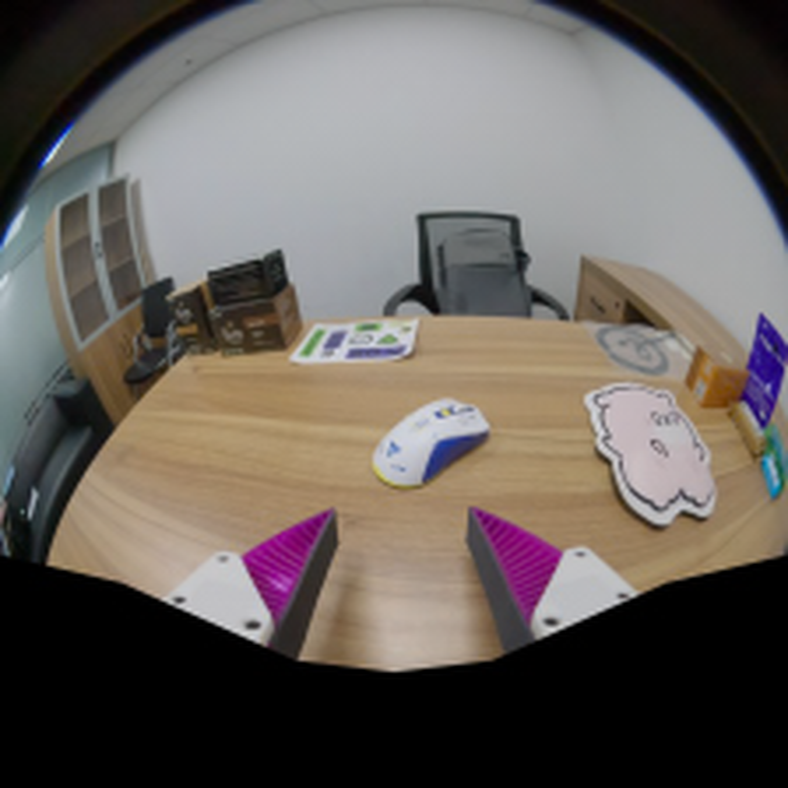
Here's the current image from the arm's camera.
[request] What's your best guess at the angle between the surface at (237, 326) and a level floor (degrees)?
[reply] 89 degrees
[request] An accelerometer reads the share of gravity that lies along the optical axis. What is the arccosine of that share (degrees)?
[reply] 53 degrees
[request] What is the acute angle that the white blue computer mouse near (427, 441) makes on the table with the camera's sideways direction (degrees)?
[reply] 33 degrees
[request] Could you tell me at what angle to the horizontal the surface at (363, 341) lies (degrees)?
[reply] 0 degrees
